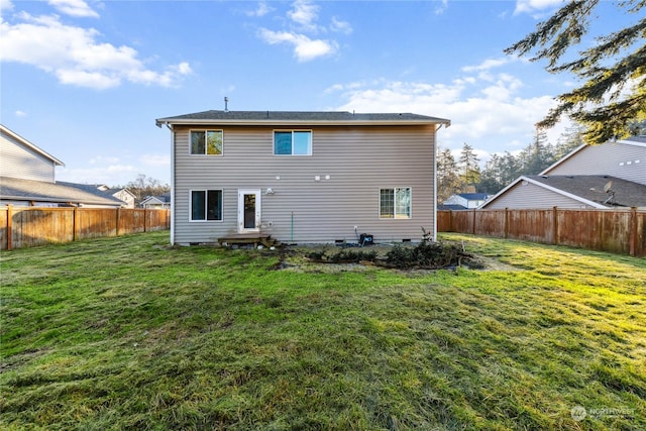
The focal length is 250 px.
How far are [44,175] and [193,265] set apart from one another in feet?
69.1

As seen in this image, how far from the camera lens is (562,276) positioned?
5.25 metres

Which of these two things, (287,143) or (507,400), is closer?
(507,400)

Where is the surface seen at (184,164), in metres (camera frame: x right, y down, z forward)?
(-5.17, -1.92, 9.27)

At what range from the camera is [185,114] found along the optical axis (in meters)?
9.70

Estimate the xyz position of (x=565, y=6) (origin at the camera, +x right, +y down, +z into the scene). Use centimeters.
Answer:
(551, -475, 565)

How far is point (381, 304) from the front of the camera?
3.75 m

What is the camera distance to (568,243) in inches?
374

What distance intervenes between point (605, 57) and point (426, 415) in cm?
883

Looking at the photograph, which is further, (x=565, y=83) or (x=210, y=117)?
(x=210, y=117)

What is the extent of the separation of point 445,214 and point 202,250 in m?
14.5

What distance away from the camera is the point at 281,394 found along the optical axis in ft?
6.51

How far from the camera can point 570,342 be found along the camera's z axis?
2754 mm

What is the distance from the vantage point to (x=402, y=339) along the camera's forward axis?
9.09 feet

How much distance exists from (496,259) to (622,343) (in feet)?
14.3

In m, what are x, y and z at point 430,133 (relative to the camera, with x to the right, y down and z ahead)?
(4.20, -3.19, 9.71)

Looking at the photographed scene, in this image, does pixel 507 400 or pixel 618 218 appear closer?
pixel 507 400

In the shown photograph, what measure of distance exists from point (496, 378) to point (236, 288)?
3.88 metres

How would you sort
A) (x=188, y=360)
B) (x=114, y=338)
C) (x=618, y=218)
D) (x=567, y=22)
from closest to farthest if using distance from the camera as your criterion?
(x=188, y=360) < (x=114, y=338) < (x=567, y=22) < (x=618, y=218)

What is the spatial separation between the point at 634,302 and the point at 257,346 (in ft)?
18.6

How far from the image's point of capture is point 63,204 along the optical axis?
16.5 m

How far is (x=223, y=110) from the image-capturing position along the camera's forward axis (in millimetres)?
11688

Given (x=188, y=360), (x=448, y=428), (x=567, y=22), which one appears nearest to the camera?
(x=448, y=428)
